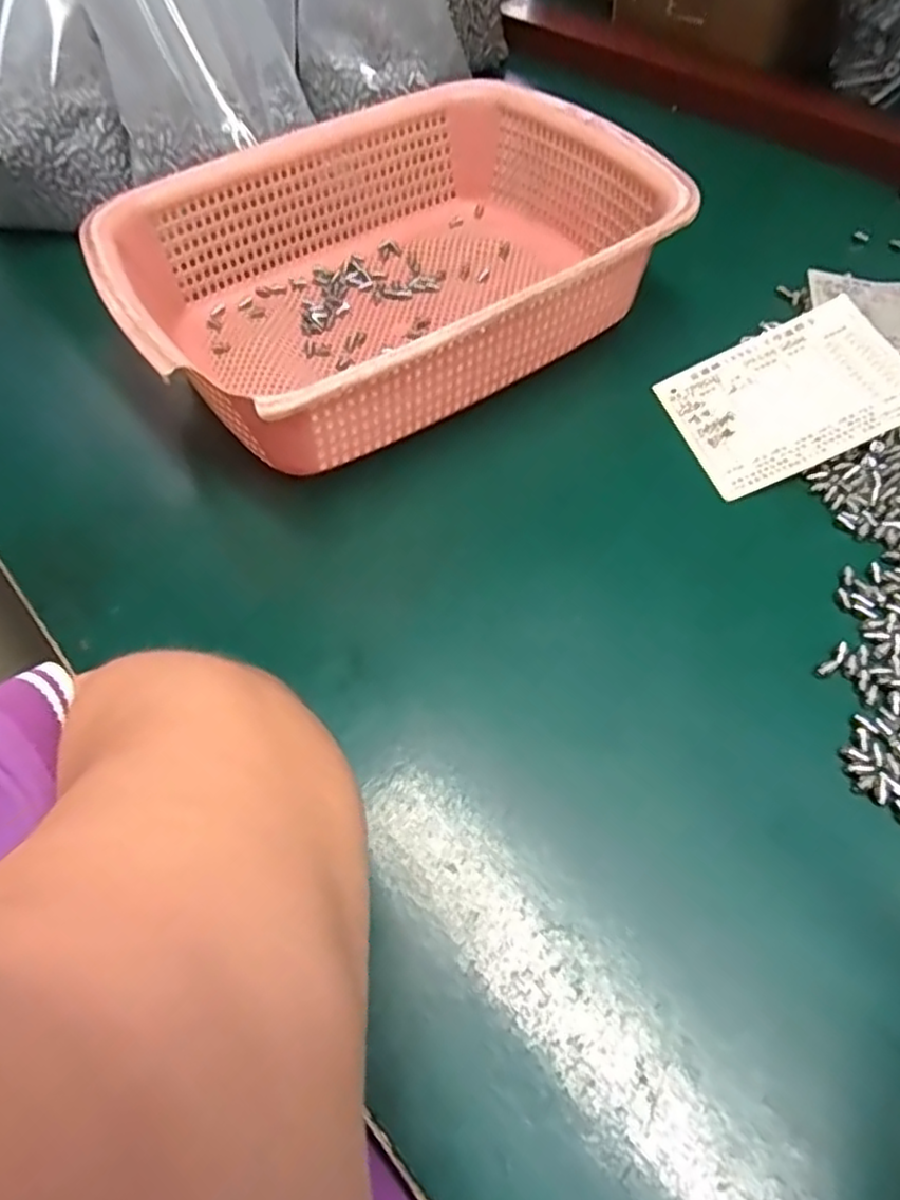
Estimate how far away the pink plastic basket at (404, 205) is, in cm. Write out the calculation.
Edge pixels: (144, 360), (677, 165)
True span ≈ 32.4 cm
Apparent span = √((677 − 144)² + (360 − 165)²) = 568 px
Focal length ≈ 710 px
Depth = focal length × true span / apparent span = 710 × 32.4 / 568 = 40.5 cm
